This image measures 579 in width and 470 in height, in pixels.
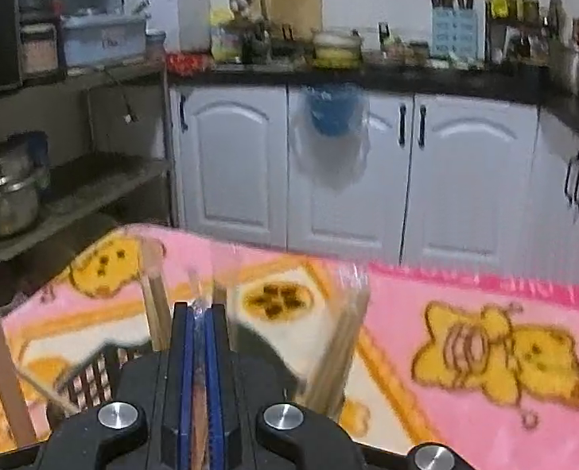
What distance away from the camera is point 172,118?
1.673 meters

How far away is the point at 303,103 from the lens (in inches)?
60.55

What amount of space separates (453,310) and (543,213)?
88.5 centimetres

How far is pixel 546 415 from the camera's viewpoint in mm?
411

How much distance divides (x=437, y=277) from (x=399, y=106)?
0.928m

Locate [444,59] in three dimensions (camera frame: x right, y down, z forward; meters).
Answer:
(0.620, -0.655, 1.741)

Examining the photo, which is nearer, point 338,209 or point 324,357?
point 324,357

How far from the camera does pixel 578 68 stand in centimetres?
125.8

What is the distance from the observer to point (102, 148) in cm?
178.8

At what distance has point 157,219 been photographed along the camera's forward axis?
177.8cm

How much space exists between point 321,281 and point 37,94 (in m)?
0.870

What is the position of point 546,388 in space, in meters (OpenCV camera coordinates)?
(0.276, 0.162, 0.446)

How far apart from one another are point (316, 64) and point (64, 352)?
1.353 meters

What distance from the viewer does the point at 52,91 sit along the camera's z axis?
1.091 meters

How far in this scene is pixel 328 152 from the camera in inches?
62.47

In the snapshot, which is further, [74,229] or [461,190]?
[461,190]

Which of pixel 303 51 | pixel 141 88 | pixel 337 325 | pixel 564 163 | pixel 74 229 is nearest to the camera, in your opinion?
pixel 337 325

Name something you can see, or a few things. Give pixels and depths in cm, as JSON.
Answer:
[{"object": "pink blanket", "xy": [561, 440], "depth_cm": 37.9}]
